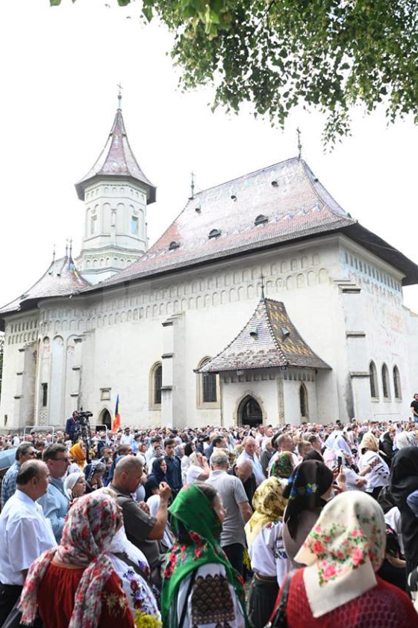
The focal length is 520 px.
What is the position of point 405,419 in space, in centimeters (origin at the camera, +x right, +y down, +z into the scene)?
(921, 491, 2443)

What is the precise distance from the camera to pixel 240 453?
8890 millimetres

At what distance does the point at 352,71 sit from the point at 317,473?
7.84m

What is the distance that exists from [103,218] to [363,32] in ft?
104

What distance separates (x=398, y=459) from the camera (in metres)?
4.07

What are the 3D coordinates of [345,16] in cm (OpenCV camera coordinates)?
(212, -463, 803)

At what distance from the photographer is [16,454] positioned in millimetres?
6162

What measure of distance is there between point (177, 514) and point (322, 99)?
8.00m

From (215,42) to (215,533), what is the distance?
7619 millimetres

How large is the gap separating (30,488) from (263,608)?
73.7 inches

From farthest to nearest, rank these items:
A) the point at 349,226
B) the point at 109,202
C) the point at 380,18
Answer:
the point at 109,202 → the point at 349,226 → the point at 380,18

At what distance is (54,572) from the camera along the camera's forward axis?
264cm

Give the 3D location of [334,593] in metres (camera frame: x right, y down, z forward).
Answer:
(0.44, 0.98, 1.84)

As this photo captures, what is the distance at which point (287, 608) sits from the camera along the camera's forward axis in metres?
1.96

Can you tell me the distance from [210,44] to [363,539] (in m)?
8.06

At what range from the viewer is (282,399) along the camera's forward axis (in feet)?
63.3

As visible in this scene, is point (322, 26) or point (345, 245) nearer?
point (322, 26)

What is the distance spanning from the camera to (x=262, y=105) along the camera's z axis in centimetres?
894

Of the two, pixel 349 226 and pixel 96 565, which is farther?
pixel 349 226

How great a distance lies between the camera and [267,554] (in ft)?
12.1

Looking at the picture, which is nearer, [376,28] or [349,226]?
[376,28]

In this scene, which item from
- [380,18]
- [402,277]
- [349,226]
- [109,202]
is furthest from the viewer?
[109,202]

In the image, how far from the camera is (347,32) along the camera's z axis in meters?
7.98
